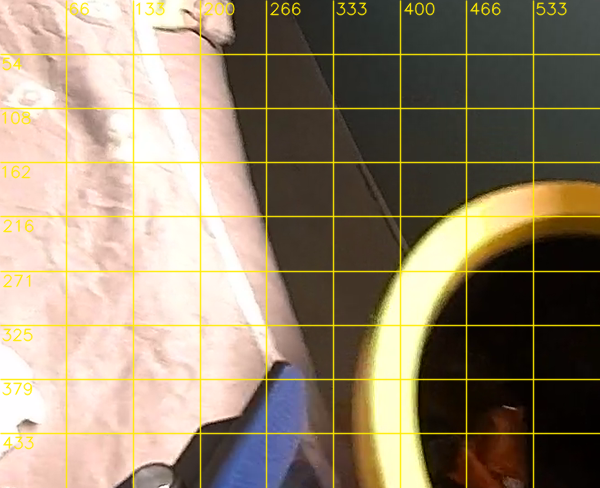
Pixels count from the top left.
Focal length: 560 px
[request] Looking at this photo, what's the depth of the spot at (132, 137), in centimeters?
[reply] 34.6
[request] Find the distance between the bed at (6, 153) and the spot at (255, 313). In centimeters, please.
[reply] 21.6
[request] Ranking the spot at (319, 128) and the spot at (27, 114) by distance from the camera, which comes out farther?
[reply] spot at (319, 128)
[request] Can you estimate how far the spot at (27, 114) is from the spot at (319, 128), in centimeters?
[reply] 84.5
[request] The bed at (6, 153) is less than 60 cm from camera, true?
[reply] Yes
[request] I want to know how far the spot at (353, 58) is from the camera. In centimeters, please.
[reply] 109.6
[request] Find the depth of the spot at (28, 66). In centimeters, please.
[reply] 40.6
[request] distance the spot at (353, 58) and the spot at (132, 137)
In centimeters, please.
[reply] 83.8
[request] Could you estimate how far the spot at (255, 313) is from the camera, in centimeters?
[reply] 30.6
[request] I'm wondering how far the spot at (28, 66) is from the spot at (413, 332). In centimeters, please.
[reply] 37.9
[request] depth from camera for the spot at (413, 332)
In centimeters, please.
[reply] 21.1
